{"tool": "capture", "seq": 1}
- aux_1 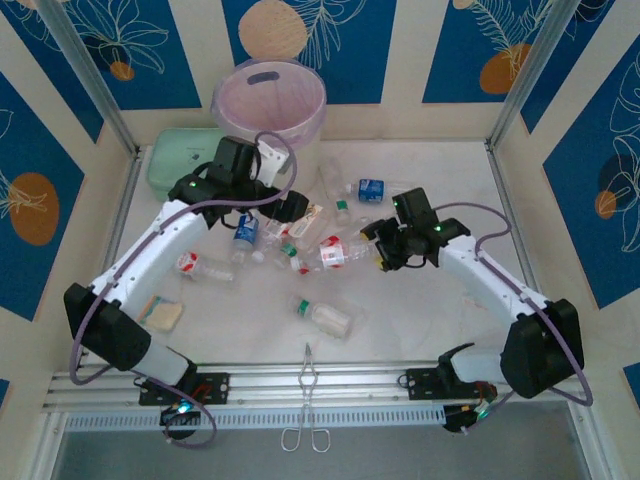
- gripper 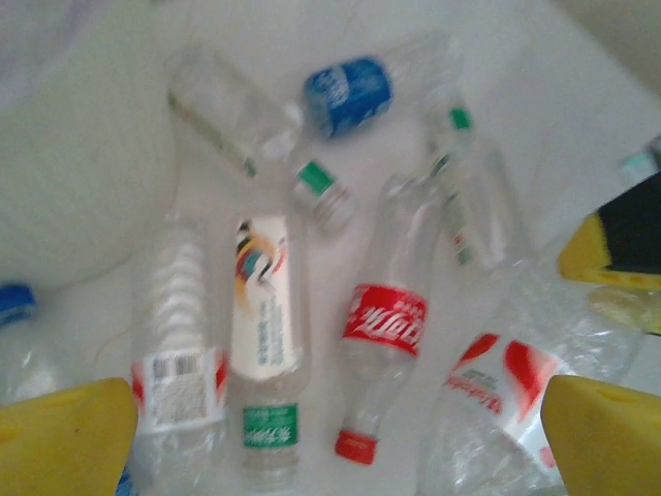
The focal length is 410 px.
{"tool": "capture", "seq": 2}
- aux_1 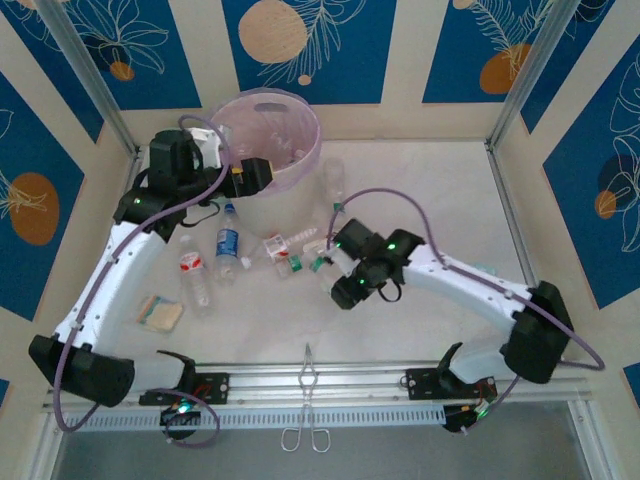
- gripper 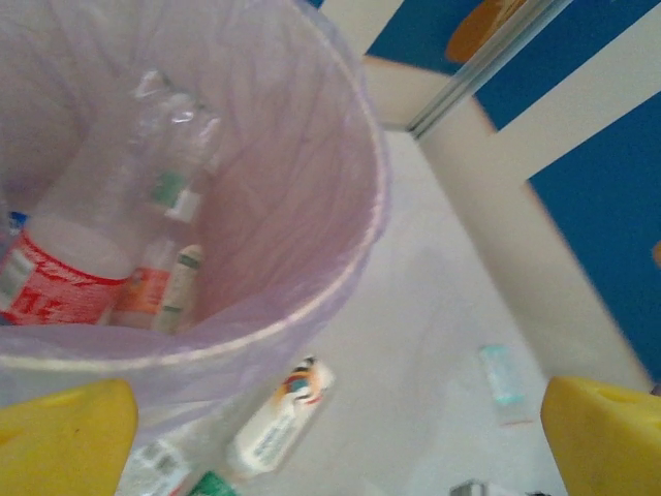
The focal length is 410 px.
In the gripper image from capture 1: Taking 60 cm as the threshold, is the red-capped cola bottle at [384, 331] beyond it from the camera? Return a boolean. False
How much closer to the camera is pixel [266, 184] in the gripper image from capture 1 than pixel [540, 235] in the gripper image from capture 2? 36.8 cm.
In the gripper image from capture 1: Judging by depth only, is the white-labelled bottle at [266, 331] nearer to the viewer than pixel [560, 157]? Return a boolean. True
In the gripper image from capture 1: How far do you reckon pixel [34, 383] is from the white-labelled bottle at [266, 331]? 15.3 cm.
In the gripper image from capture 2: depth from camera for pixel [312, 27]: 25.4 cm.
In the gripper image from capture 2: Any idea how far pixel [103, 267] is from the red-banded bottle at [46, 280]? 2.9 cm.
